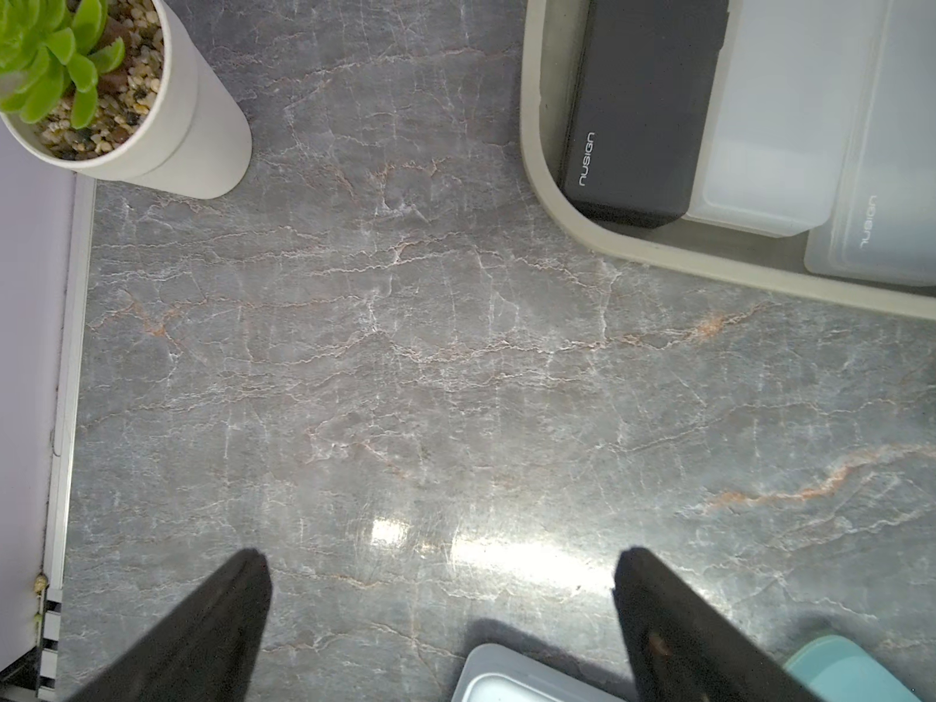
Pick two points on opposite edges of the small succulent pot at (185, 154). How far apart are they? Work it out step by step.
Physical size ~ 8.3 cm
Opposite edges: (84, 174), (216, 76)
Apparent size = sqrt((216 - 84)**2 + (174 - 76)**2) = 164 px
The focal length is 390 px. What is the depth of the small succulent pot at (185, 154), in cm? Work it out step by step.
Distance = focal length * physical size / apparent size = 390 * 8.3 / 164 = 19.7 cm
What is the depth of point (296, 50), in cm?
26.1
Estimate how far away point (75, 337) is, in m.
0.29
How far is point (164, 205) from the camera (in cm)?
27.5
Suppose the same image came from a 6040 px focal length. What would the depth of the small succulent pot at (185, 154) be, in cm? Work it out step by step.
Distance = focal length * physical size / apparent size = 6040 * 8.3 / 164 = 305.7 cm
